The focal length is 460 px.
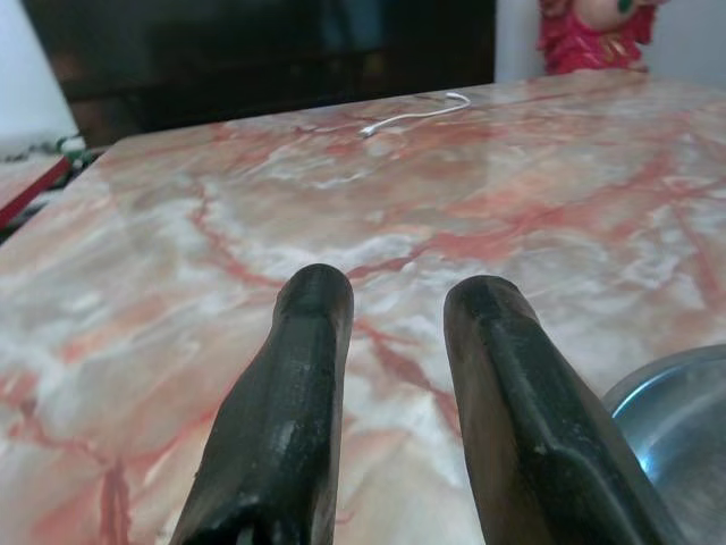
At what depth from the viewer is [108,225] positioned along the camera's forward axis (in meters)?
0.456

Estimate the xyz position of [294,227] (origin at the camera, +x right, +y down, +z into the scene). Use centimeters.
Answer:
(-6.1, -4.0, 40.2)

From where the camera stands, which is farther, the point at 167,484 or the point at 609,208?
the point at 609,208

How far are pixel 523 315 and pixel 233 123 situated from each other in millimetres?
769

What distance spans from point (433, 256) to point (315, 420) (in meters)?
0.284

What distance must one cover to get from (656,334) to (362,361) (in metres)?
0.160

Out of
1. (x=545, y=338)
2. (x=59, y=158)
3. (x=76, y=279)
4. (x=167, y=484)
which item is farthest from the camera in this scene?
(x=59, y=158)

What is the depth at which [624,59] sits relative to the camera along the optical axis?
3.790 feet

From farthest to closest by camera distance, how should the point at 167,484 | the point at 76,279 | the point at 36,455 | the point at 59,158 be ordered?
1. the point at 59,158
2. the point at 76,279
3. the point at 36,455
4. the point at 167,484

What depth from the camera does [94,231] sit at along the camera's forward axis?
44.9 cm

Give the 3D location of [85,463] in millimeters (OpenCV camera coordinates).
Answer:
(-133, 91, 218)

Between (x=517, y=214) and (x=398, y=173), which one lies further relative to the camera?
(x=398, y=173)

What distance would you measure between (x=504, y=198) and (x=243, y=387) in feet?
1.233

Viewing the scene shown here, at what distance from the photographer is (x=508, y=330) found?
0.076 meters

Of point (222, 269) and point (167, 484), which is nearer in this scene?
point (167, 484)

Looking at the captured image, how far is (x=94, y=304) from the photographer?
33.4cm

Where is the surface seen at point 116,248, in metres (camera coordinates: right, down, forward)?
(-0.223, -0.023, 0.411)

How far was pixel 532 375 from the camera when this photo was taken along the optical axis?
2.58 inches

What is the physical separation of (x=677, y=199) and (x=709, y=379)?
24.7 centimetres

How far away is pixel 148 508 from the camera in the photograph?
196 millimetres

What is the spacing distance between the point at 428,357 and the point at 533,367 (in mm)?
187

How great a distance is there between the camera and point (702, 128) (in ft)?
1.637

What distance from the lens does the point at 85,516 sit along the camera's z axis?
19.6cm
